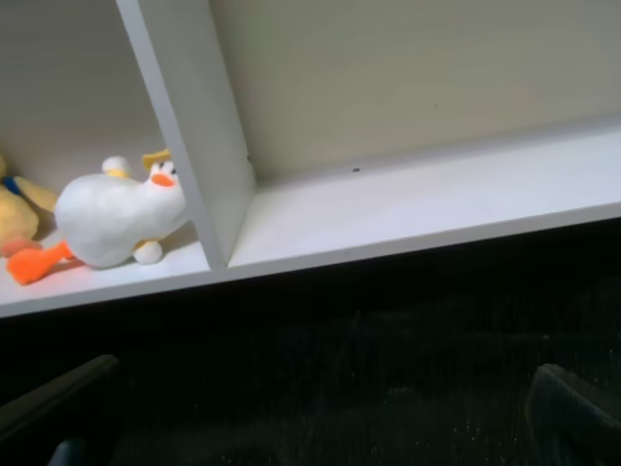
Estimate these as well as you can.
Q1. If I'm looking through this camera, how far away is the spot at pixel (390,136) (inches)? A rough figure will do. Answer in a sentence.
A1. From where the picture was taken, the spot at pixel (390,136) is about 18 inches away.

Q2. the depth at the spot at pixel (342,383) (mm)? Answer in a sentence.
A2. The distance from the camera to the spot at pixel (342,383) is 312 millimetres.

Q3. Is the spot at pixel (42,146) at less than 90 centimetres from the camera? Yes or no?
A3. yes

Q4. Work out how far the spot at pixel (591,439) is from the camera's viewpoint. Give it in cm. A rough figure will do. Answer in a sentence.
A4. The z-distance from the camera to the spot at pixel (591,439) is 7 centimetres.

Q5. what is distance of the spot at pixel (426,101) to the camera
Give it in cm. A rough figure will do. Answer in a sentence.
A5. The estimated depth of the spot at pixel (426,101) from the camera is 44 centimetres.

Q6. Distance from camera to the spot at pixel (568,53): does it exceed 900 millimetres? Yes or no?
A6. no

